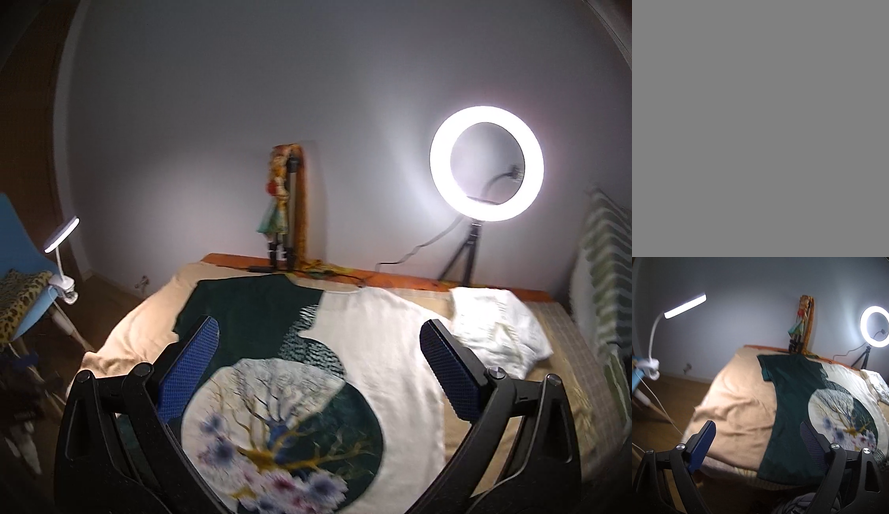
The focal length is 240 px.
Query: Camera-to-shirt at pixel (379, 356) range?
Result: about 15.1 inches
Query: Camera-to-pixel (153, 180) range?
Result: about 27.3 inches
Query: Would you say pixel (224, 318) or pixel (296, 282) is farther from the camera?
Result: pixel (296, 282)
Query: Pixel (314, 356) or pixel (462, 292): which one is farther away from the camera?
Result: pixel (462, 292)
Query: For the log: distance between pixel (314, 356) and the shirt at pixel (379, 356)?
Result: about 4.4 inches
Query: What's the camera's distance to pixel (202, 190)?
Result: about 26.3 inches
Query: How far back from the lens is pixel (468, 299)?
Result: about 17.7 inches
